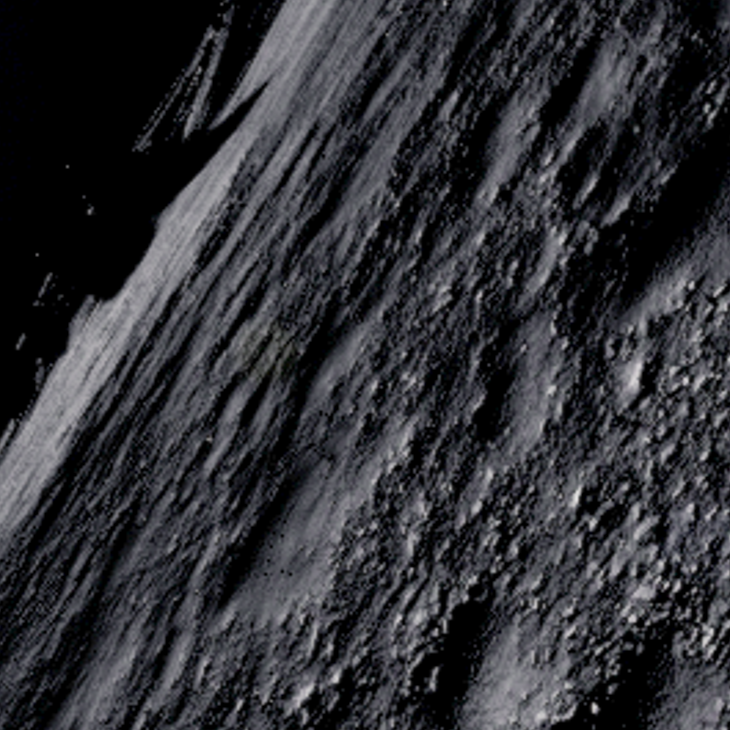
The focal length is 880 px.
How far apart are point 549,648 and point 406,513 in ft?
5.37

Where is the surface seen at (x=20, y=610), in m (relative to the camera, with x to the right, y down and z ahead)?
(-4.94, 3.62, 13.15)

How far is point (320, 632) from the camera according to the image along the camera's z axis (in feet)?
16.6

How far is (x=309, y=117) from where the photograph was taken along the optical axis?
1299 cm

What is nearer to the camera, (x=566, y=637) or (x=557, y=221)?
(x=566, y=637)

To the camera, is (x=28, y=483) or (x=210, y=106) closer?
(x=28, y=483)

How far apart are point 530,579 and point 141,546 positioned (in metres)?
6.57

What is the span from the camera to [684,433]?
325 centimetres

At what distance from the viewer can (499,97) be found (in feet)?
21.8

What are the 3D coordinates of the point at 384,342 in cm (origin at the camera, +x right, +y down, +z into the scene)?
(16, -14, 631)

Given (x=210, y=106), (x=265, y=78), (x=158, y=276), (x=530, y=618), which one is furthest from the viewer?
(x=210, y=106)

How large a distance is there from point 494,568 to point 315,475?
255 centimetres

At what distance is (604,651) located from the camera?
9.97ft

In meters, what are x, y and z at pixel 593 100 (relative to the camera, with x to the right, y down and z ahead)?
(1.39, -1.56, 5.29)

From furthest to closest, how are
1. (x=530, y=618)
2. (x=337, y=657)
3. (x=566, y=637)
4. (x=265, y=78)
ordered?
(x=265, y=78)
(x=337, y=657)
(x=530, y=618)
(x=566, y=637)

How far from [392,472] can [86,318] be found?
37653 millimetres

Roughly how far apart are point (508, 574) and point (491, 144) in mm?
3582

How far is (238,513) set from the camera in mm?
7290

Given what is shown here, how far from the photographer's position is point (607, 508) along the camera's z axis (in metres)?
3.41

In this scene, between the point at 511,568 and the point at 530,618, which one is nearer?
the point at 530,618

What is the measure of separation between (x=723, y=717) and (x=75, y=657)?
8415mm

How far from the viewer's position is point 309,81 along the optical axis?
14.8 m

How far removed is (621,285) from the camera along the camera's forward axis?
13.5 ft
